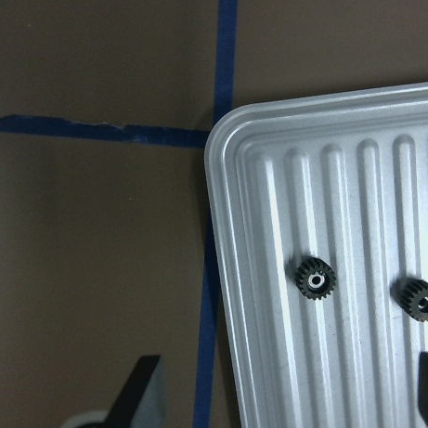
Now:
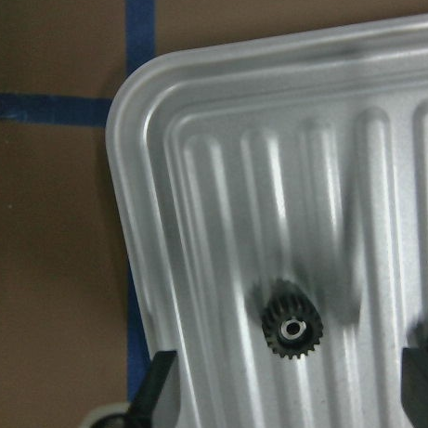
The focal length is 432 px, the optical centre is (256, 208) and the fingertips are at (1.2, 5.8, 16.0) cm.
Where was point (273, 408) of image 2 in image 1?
[300, 339]
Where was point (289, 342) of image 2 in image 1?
[313, 289]
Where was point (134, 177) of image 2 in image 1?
[217, 180]
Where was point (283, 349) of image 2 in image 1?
[310, 293]
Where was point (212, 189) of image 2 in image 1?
[265, 189]
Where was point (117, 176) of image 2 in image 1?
[209, 180]
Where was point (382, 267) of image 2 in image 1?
[373, 241]
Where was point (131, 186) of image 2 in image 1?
[216, 186]
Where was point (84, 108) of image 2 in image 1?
[185, 135]
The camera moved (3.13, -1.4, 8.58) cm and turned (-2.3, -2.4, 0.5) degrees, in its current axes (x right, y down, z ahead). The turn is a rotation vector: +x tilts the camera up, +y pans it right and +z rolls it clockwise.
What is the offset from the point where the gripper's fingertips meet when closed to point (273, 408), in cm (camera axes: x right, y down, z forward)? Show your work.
Same point in image 1: (300, 339)
Lens distortion: small
Corrected for the turn = (300, 339) rotated by (2.3, 2.4, -0.5) degrees = (319, 320)
Disparity in y = 320 - 408 = -88 px
Pixels from centre = 320 - 208 = 112 px
Depth = (focal length * move down - pixels from centre * move ahead) / disparity = (432 * (-1.4) - 112 * 8.58) / (-88) = (-604.8 - 960.96) / (-88) = -1565.76 / (-88) = 17.8 cm
Right of the camera = (x - centre x) * depth / focal length = (273 - 256) * 17.8 / 432 = 0.7 cm
Down from the camera = (y - centre y) * depth / focal length = (408 - 208) * 17.8 / 432 = 8.2 cm
From the fingertips = (right, down, depth) - fingertips = (0.7, 8.2, 17.8) - (1.2, 5.8, 16.0) = (-0.5, 2.4, 1.8) cm
Between the fingers? no
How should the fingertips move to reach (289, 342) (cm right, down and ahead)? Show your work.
Same point in image 1: (313, 289)
Lens distortion: small
Corrected for the turn = (313, 289) rotated by (2.3, 2.4, -0.5) degrees = (332, 271)
Disparity in y = 271 - 342 = -71 px
Pixels from centre = 271 - 208 = 63 px
Depth = (focal length * move down - pixels from centre * move ahead) / disparity = (432 * (-1.4) - 63 * 8.58) / (-71) = (-604.8 - 540.54) / (-71) = -1145.34 / (-71) = 16.1 cm
Right of the camera = (x - centre x) * depth / focal length = (289 - 256) * 16.1 / 432 = 1.2 cm
Down from the camera = (y - centre y) * depth / focal length = (342 - 208) * 16.1 / 432 = 5.0 cm
From the fingertips = (right, down, depth) - fingertips = (1.2, 5.0, 16.1) - (1.2, 5.8, 16.0) = (0.0, -0.8, 0.1) cm
Between the fingers? yes
